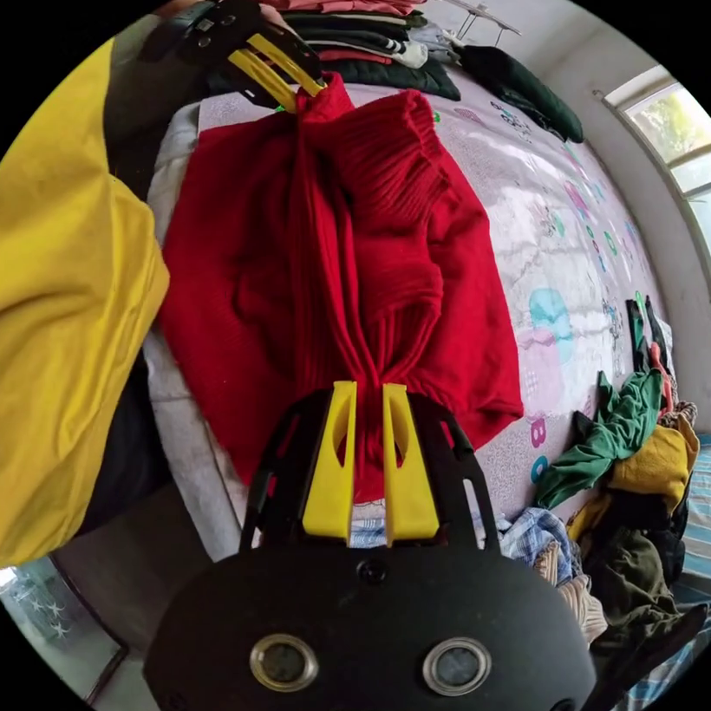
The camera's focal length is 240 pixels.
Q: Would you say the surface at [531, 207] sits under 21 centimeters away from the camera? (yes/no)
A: No
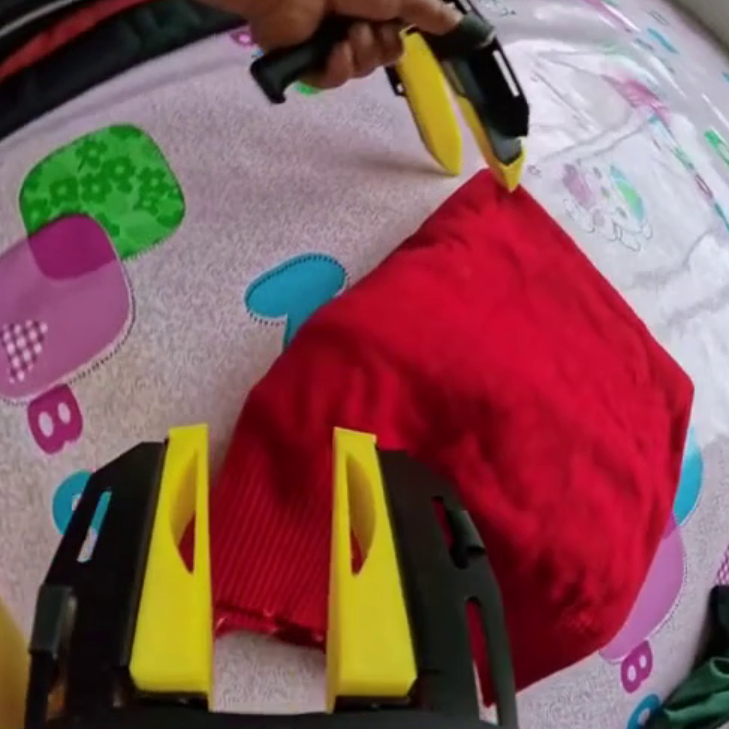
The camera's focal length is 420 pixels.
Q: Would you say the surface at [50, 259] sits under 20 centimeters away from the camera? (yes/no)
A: No
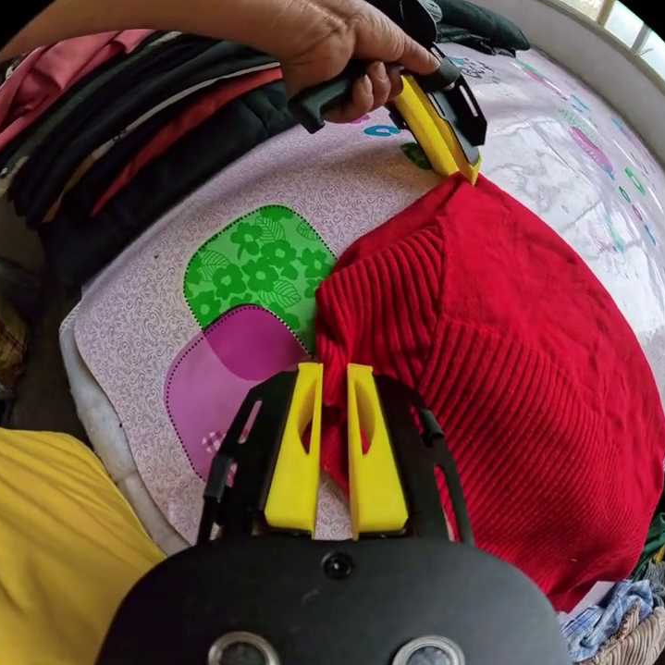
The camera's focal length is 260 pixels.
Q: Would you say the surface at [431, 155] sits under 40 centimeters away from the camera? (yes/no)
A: Yes
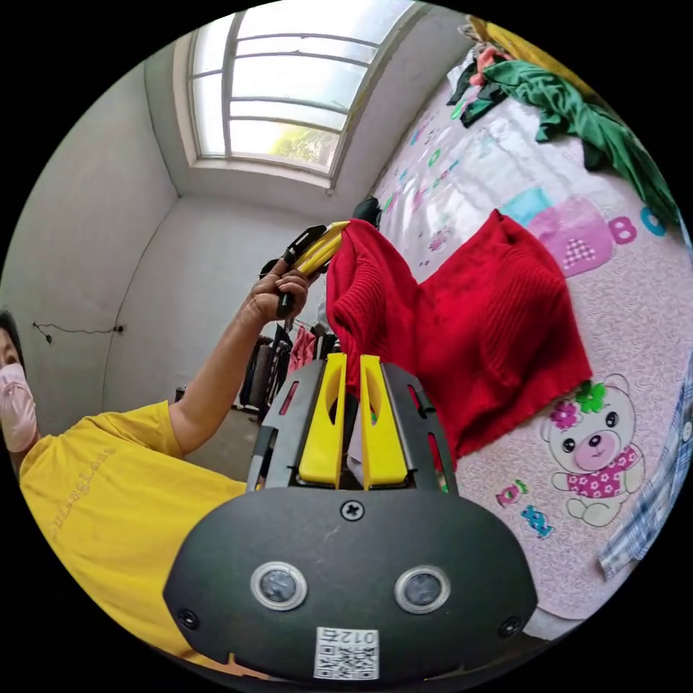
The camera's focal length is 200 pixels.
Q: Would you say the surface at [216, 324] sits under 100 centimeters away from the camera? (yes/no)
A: No
